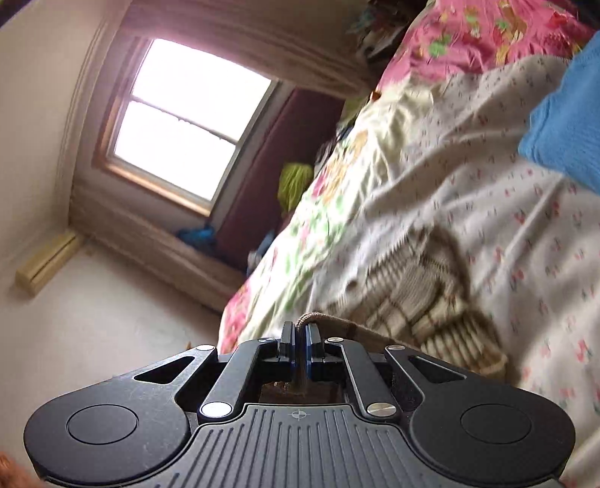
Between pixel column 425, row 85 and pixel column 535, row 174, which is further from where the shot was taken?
pixel column 425, row 85
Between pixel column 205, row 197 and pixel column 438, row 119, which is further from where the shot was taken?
pixel column 205, row 197
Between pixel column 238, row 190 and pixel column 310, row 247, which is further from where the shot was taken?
pixel column 238, row 190
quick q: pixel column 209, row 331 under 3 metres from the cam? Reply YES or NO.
YES
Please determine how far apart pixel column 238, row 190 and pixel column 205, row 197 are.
0.447 metres
